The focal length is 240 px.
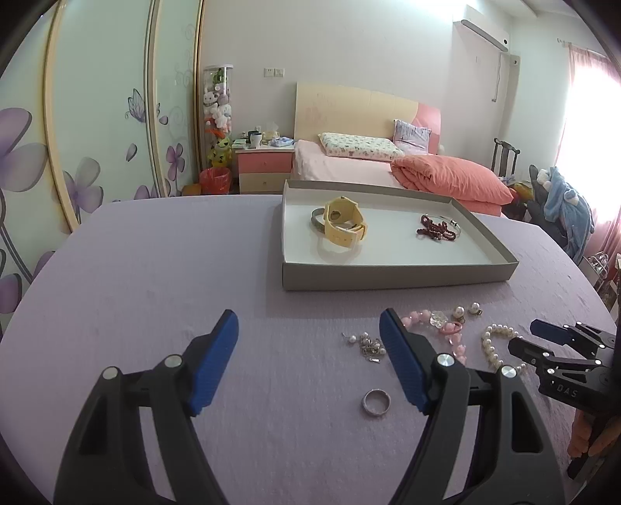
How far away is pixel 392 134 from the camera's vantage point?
198.0 cm

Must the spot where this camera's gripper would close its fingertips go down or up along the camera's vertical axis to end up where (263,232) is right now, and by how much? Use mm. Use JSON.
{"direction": "up", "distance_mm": 62}

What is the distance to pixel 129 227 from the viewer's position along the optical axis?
29.4 centimetres

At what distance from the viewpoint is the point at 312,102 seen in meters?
1.750

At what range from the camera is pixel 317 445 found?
118mm

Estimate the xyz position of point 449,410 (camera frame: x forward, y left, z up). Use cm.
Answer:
(4.7, -3.9, -4.4)

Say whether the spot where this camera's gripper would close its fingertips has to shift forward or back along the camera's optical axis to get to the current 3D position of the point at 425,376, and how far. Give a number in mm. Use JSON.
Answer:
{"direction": "back", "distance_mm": 65}

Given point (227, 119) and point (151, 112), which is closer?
point (151, 112)

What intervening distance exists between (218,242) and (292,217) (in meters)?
0.110

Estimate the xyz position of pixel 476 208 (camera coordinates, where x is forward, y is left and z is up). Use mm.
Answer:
(1132, -979, 263)

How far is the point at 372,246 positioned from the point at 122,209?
43.3 cm

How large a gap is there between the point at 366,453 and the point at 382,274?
158 mm

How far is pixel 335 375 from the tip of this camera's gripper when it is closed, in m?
0.068

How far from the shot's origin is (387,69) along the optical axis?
1639mm

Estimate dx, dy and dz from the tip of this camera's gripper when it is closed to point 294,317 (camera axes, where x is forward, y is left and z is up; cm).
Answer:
(7.3, 1.3, -2.1)

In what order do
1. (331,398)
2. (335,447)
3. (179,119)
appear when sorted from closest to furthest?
(335,447) < (331,398) < (179,119)

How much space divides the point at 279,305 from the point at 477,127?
311.3cm

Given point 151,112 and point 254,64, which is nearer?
point 151,112

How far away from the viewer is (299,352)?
6.96 inches

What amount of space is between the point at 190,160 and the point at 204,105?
19.17 inches

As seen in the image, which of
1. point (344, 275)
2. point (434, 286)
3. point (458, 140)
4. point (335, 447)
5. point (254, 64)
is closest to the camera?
point (335, 447)

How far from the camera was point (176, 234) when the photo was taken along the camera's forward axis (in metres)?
0.287

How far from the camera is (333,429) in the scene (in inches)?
5.04

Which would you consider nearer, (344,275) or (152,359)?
(152,359)

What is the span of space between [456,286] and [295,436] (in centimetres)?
23.8

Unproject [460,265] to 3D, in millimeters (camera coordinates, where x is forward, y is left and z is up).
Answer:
(224, -166, -13)

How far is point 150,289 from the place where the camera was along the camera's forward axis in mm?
208
